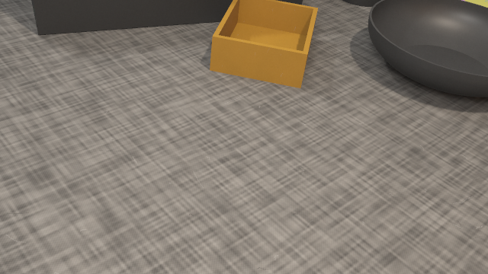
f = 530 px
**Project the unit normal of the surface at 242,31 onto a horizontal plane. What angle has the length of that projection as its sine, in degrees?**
Around 0°.

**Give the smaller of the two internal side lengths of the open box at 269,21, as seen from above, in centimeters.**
Around 6.3 cm.

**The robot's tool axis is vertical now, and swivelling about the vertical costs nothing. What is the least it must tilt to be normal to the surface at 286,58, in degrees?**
Around 90°.

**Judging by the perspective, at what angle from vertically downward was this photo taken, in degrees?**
Around 53°.

